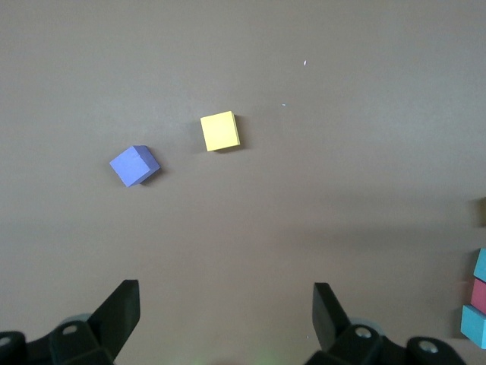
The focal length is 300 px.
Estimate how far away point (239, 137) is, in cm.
60.9
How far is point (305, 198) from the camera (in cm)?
61.9
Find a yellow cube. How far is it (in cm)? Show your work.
Location: (220, 131)
Edges: (216, 114), (223, 148)
Size in the image = sqrt((223 - 216)^2 + (148 - 114)^2) = 35 px
Physical size ≈ 6.3 cm
Distance = focal length * physical size / size in the image = 300 * 6.3 / 35 = 54.0 cm
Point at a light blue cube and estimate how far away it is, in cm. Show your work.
Location: (135, 163)
Edges: (119, 176), (150, 153)
Size in the image = sqrt((150 - 119)^2 + (176 - 153)^2) = 39 px
Physical size ≈ 7.6 cm
Distance = focal length * physical size / size in the image = 300 * 7.6 / 39 = 58.5 cm
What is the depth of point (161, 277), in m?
0.658
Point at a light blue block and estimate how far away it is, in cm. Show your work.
Location: (473, 323)
Edges: (473, 306), (473, 341)
Size in the image = 341 - 306 = 35 px
Physical size ≈ 6.9 cm
Distance = focal length * physical size / size in the image = 300 * 6.9 / 35 = 59.1 cm
